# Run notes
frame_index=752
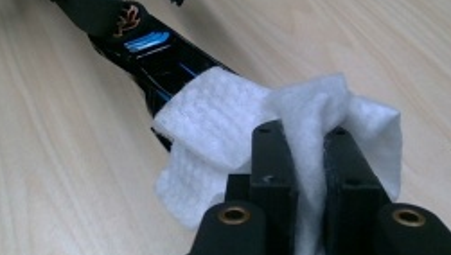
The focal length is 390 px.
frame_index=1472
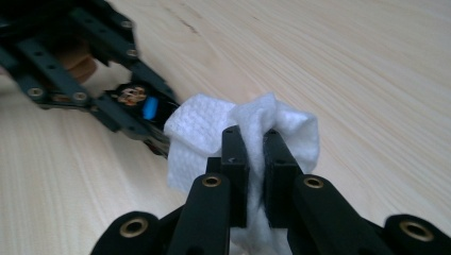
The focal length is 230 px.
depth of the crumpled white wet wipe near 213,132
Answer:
4.6 inches
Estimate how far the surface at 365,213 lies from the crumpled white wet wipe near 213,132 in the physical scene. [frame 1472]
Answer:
4.9 inches
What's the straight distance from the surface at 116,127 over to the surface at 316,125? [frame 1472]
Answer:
4.9 inches
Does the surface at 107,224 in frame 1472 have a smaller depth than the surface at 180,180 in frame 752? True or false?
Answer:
false
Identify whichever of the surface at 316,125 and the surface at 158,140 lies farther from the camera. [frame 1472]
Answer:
the surface at 158,140
